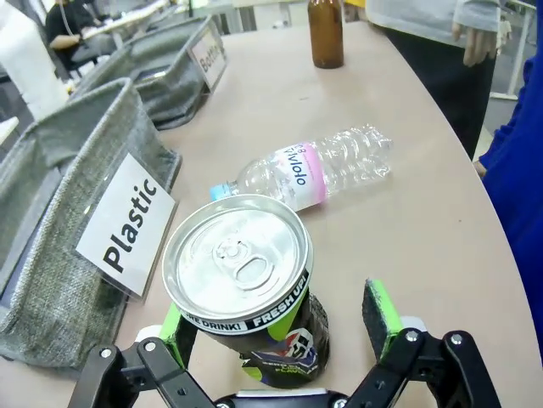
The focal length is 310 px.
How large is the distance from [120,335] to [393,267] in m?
0.23

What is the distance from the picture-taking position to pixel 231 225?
0.12 metres

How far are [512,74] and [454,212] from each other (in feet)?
7.63

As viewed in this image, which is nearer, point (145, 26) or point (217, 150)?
point (217, 150)

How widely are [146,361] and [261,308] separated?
0.04m

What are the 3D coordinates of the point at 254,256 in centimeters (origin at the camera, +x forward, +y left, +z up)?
(10.5, 0.6, -1.6)

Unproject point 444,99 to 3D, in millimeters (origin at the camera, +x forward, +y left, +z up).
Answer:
(557, -367, 235)

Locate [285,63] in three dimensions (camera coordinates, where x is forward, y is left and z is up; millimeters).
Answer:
(513, -24, 265)

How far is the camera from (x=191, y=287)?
102 mm

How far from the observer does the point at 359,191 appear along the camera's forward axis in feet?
0.94

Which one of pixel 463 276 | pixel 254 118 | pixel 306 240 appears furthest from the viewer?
pixel 254 118

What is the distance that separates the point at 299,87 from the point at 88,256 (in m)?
0.37

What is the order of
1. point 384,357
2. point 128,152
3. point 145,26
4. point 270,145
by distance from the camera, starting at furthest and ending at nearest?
point 145,26, point 270,145, point 128,152, point 384,357

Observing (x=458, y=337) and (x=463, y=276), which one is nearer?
(x=458, y=337)

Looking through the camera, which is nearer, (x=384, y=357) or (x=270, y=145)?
(x=384, y=357)

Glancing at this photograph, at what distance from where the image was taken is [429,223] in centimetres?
25.0

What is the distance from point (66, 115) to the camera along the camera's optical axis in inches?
12.63

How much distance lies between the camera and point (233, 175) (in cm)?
32.7

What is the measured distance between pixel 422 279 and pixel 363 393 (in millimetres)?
175

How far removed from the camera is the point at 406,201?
0.27m

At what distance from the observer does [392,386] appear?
0.07m

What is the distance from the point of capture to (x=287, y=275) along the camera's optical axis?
98 mm

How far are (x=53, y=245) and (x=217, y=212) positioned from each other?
13.6 centimetres
